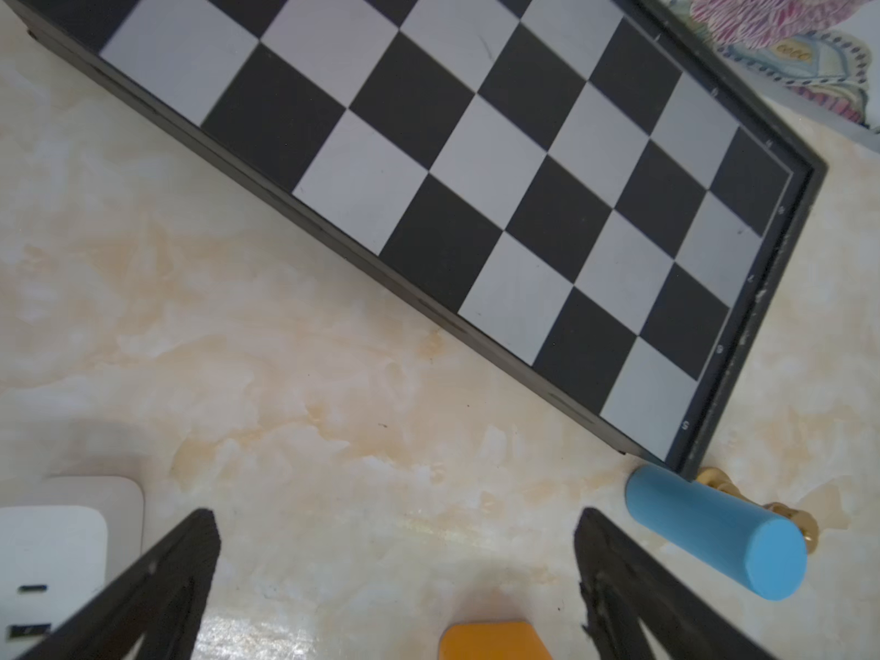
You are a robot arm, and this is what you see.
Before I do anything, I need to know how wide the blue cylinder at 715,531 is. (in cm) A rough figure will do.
3 cm
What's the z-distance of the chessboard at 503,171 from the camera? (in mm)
144 mm
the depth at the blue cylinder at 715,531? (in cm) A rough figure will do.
15 cm
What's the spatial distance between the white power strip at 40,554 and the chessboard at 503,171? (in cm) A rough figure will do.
20 cm
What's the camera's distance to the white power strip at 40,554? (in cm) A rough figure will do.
12 cm
